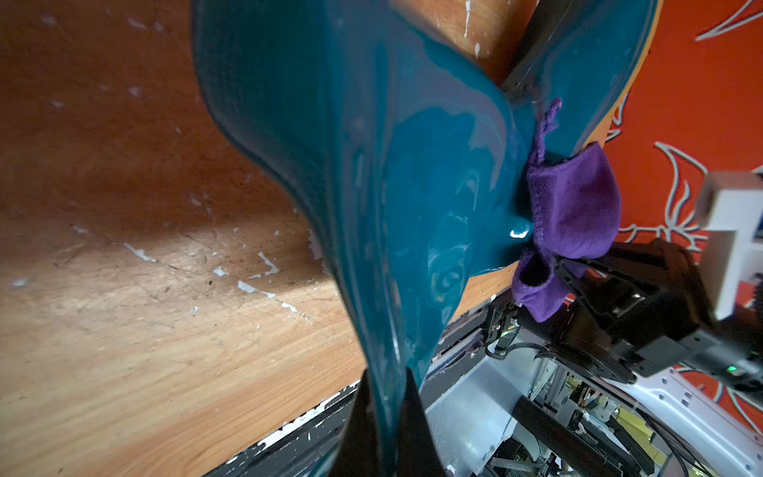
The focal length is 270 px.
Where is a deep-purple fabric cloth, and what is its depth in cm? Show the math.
Position in the image: (573, 187)
Edge pixels: (531, 208), (620, 219)
Span in the image = √((620 - 531)² + (219 - 208)²) = 90 px
Real span ≈ 6.5 cm
Distance = focal length × real span / span in the image = 270 × 6.5 / 90 = 19.5 cm
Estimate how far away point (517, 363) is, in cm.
59.2
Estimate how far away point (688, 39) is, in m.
0.463
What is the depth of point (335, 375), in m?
0.211
